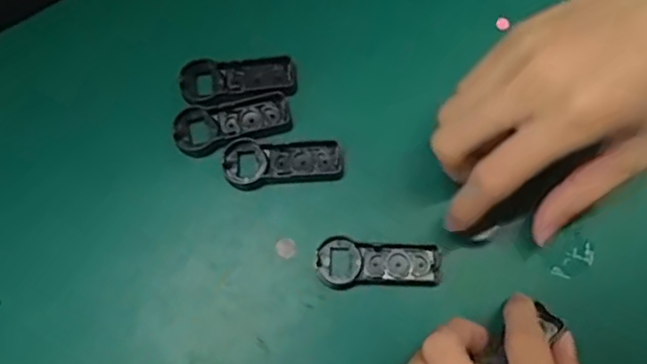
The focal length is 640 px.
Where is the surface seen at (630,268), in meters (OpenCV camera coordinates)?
(0.136, 0.038, 0.285)

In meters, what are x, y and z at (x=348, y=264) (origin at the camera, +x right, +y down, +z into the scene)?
(0.011, 0.037, 0.288)

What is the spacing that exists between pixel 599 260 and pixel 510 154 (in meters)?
0.09

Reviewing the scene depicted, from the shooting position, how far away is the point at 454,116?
25.7 cm

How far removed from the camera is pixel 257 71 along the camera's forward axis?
31.4 cm

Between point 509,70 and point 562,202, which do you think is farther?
point 562,202

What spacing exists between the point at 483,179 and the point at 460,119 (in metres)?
0.03

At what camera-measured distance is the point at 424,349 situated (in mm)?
241

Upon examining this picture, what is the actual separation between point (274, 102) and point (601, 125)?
0.488 ft

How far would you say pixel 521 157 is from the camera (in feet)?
0.77

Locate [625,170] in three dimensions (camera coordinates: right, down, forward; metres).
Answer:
(0.120, -0.004, 0.255)

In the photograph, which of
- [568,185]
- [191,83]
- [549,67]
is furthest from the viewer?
[191,83]

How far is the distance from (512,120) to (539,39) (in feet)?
0.11

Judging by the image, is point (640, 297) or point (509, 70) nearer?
point (509, 70)

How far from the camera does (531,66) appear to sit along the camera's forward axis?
0.781ft

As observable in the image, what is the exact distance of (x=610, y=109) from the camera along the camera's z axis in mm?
228

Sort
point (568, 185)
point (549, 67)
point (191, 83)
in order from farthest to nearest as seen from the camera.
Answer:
point (191, 83) → point (568, 185) → point (549, 67)

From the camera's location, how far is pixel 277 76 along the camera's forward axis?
31.5 cm

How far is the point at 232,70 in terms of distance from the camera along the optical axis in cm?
31.4

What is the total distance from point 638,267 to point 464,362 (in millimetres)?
104

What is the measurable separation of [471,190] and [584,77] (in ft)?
0.19

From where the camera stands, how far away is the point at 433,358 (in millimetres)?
238

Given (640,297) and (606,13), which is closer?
(606,13)
